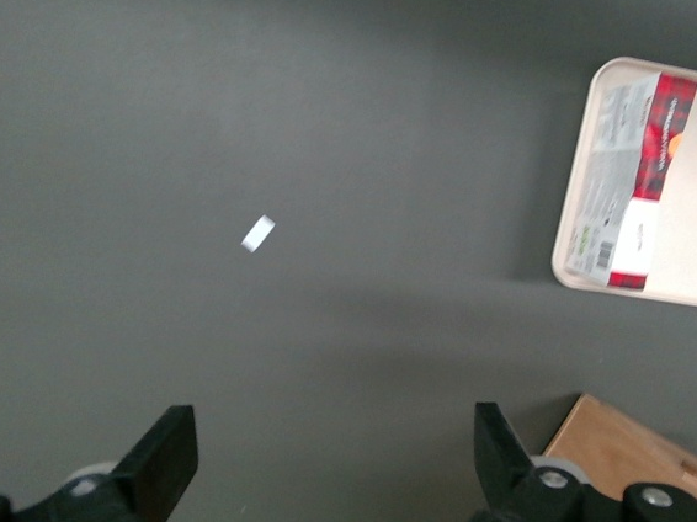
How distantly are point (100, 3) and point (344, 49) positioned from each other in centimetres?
25.8

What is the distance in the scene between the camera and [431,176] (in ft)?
1.788

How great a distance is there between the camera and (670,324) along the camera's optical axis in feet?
1.925

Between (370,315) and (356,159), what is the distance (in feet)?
0.605

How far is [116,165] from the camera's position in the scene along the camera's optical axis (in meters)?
0.533

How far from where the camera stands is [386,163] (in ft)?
1.775

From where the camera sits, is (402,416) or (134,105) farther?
(402,416)

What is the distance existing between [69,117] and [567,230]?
0.576 meters

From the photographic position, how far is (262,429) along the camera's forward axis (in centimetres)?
59.5

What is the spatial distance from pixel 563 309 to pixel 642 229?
15.1 centimetres

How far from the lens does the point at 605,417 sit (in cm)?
54.3

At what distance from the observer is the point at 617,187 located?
0.482m

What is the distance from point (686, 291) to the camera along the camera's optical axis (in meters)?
0.578

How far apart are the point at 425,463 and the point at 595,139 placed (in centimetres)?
44.8

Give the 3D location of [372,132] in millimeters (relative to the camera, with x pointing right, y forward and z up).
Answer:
(27, 534, 145)

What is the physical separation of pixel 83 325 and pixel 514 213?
1.707 feet

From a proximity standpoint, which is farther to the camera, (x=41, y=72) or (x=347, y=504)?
(x=347, y=504)

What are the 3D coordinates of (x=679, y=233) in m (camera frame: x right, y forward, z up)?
(0.404, 0.565, 0.034)

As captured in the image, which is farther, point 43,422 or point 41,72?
point 43,422

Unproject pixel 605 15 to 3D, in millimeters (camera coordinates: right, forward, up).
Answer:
(288, 518, 276)

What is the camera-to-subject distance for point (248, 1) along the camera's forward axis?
506mm
